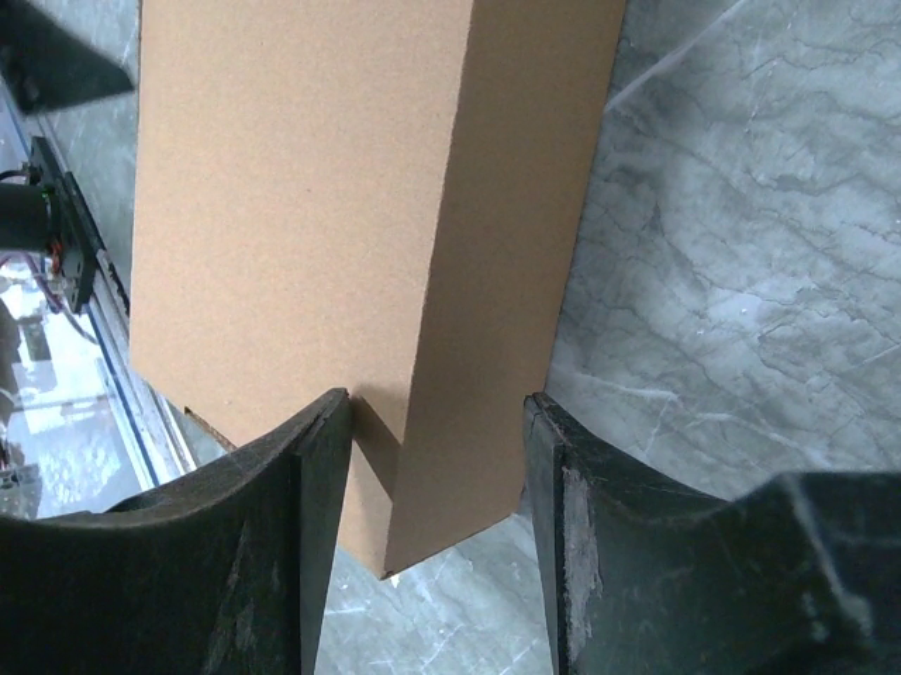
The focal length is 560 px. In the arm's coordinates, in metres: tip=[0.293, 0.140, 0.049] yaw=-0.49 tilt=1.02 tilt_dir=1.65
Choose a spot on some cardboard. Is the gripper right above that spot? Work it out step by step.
Cardboard: pixel (363, 169)
Spot straight below the gripper: (449, 395)
Error right in the image ≈ -0.012 m
Error up in the image ≈ 0.059 m
Image right, in the arm's axes = (cos(yaw), sin(yaw)) = (cos(-0.49), sin(-0.49)) = (0.882, -0.471)
Image up, in the arm's axes = (-sin(yaw), cos(yaw)) = (0.471, 0.882)
Move = error right × image right + error up × image up = -0.012 × (0.882, -0.471) + 0.059 × (0.471, 0.882) = (0.017, 0.058) m
Goal = tip + move = (0.293, 0.140) + (0.017, 0.058) = (0.310, 0.198) m
Length of the move = √(0.017² + 0.058²) = 0.060 m
Lined up (within 0.02 m)? 0.060 ≥ 0.02, so no
